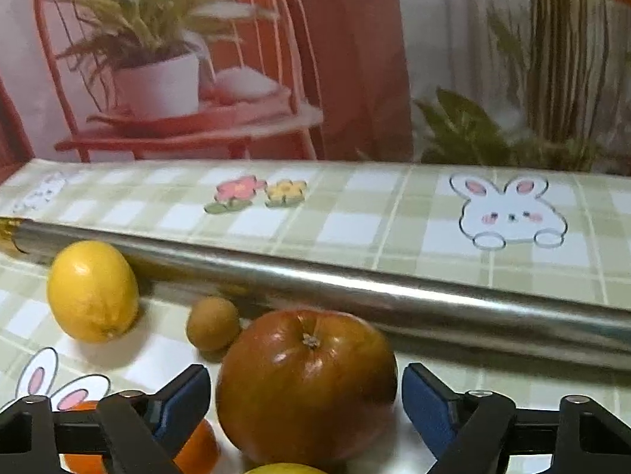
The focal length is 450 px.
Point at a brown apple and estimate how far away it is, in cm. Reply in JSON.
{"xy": [305, 381], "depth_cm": 13.9}
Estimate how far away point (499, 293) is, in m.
0.180
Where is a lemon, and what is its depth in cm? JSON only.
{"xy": [93, 287], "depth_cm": 21.2}
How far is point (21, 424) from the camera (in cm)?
7.2
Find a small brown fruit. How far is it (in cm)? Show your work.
Location: (212, 328)
Edges: (213, 297), (213, 351)
Apparent size = 351 − 297 = 54 px
Actual size ≈ 2.7 cm
Depth = focal length × actual size ÷ apparent size = 450 × 2.7 ÷ 54 = 22.5 cm
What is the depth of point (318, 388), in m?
0.138
